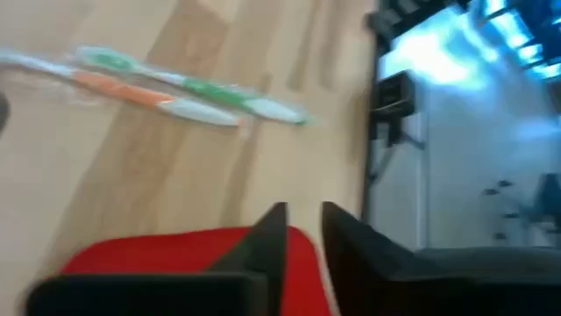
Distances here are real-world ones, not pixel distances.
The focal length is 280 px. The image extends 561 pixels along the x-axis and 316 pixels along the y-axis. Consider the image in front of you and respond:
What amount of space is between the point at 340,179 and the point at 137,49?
0.213 metres

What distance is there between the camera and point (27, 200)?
152mm

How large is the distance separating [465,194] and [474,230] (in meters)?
0.274

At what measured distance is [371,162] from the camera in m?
0.326

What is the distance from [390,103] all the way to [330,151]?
0.310 ft

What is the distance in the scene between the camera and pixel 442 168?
6.796 ft

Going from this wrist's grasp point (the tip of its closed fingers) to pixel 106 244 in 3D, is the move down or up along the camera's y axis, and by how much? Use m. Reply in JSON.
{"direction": "down", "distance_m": 0.030}

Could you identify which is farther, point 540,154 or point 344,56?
point 540,154

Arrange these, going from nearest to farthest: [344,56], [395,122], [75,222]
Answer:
[75,222] < [395,122] < [344,56]

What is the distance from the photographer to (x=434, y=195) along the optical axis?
193.0cm

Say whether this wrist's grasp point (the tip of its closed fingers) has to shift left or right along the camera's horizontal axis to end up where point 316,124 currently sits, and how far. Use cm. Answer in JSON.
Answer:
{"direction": "right", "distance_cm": 2.5}

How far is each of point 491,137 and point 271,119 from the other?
322.0 cm

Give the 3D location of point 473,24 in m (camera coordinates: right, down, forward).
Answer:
(2.183, -1.556, 3.200)

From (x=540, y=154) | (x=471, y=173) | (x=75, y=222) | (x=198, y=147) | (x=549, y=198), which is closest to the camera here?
(x=75, y=222)

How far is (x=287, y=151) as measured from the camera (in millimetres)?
263

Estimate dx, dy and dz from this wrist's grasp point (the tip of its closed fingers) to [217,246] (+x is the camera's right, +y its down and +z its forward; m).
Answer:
(-0.056, 0.042, 0.093)

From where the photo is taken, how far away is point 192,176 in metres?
0.206

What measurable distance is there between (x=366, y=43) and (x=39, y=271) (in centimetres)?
40.4

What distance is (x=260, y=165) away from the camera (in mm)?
242

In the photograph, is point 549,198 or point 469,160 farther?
point 549,198

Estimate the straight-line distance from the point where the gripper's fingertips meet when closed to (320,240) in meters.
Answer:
0.161

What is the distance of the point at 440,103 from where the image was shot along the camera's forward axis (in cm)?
232.6

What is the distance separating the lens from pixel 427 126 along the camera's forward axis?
6.945ft

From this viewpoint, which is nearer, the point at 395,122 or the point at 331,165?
the point at 331,165

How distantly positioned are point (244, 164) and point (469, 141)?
277.2 cm

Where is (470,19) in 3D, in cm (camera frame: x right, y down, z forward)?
(210.7, -157.9, 314.6)

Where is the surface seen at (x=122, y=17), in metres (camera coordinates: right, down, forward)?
(-0.116, -0.104, 0.204)
